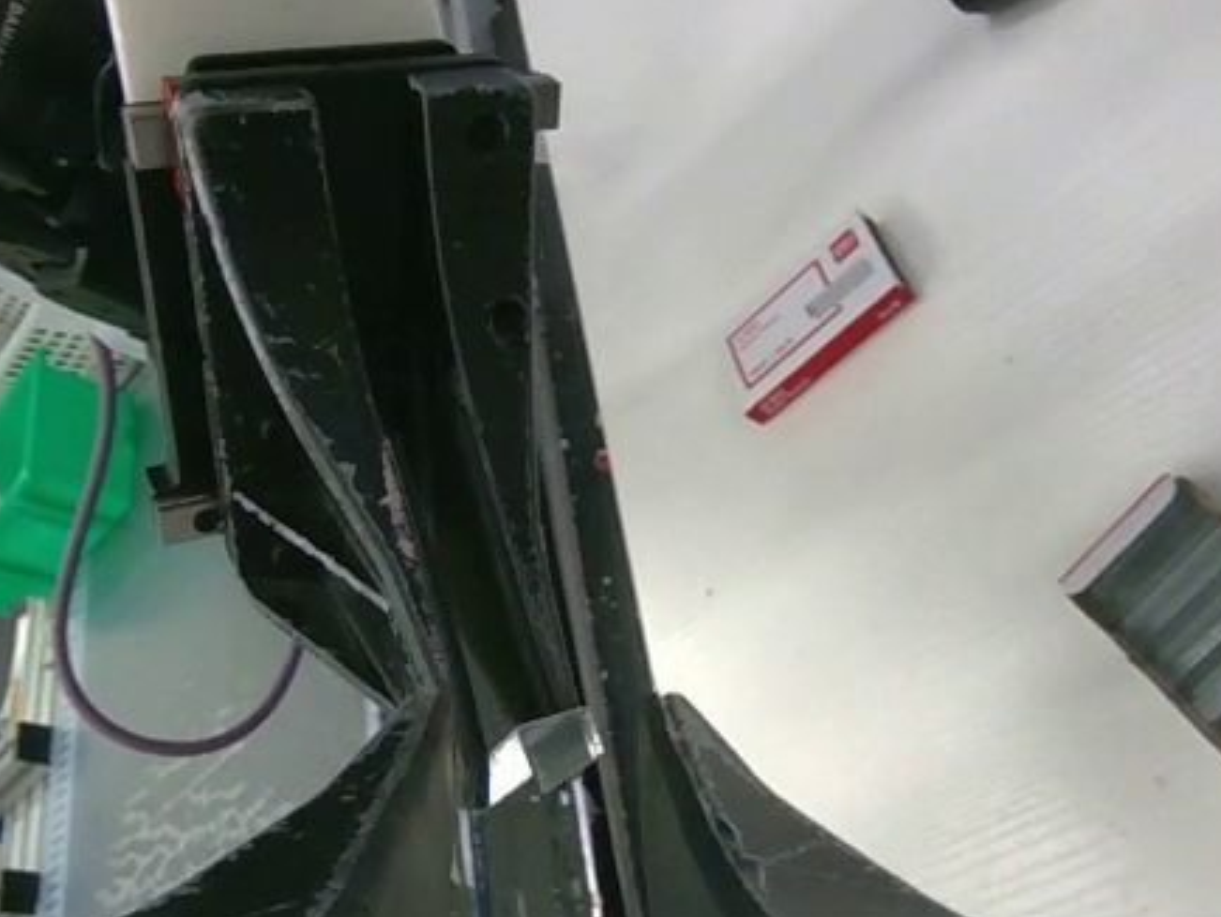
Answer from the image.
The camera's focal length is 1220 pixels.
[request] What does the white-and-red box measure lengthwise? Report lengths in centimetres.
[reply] ~6.2 centimetres
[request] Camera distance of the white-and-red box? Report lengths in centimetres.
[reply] ~39.7 centimetres
